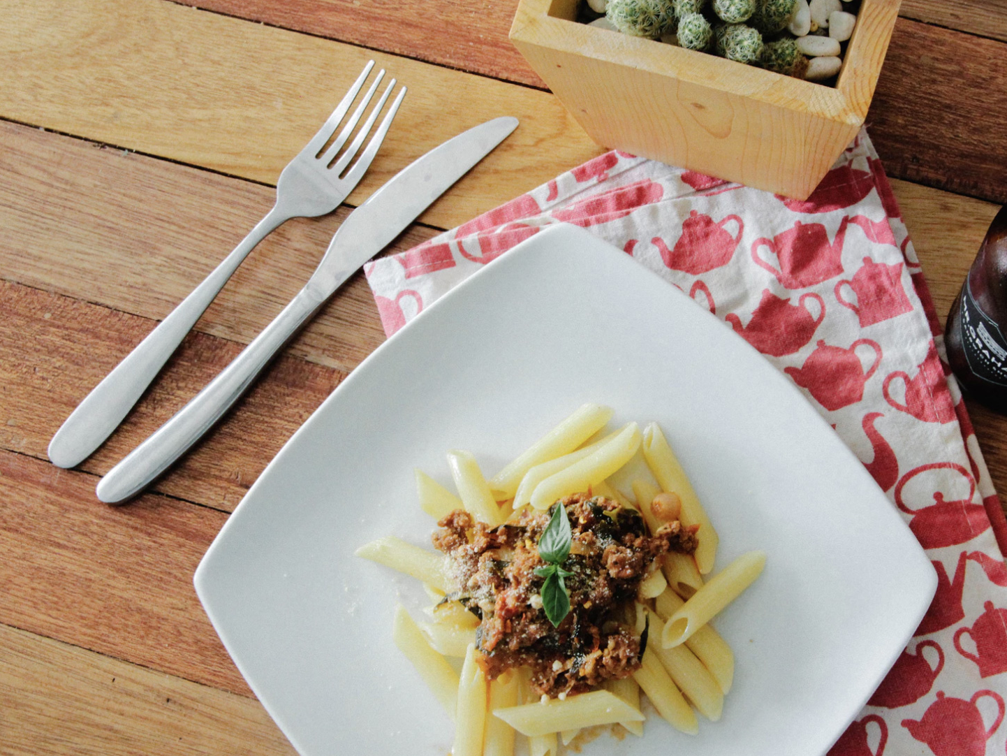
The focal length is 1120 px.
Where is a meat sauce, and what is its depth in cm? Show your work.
Location: (587, 584)
Edge pixels: (450, 597), (695, 547)
Apparent size = √((695 − 450)² + (597 − 547)²) = 250 px
True size ≈ 8.5 cm
Depth = focal length × true size ÷ apparent size = 1120 × 8.5 ÷ 250 = 38.1 cm
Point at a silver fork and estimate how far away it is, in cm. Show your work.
Location: (295, 200)
Edge pixels: (53, 462), (402, 89)
Apparent size = √((402 − 53)² + (462 − 89)²) = 511 px
True size ≈ 20.4 cm
Depth = focal length × true size ÷ apparent size = 1120 × 20.4 ÷ 511 = 44.7 cm
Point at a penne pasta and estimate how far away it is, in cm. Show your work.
Location: (569, 713)
Edge pixels: (494, 715), (637, 708)
Apparent size = √((637 − 494)² + (715 − 708)²) = 143 px
True size ≈ 4.8 cm
Depth = focal length × true size ÷ apparent size = 1120 × 4.8 ÷ 143 = 37.6 cm
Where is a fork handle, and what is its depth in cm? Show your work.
Location: (146, 360)
Edge pixels: (54, 464), (279, 207)
Apparent size = √((279 − 54)² + (464 − 207)²) = 342 px
True size ≈ 13.6 cm
Depth = focal length × true size ÷ apparent size = 1120 × 13.6 ÷ 342 = 44.5 cm
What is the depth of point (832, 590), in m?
0.398
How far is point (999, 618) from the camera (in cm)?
40.5
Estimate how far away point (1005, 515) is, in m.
0.427
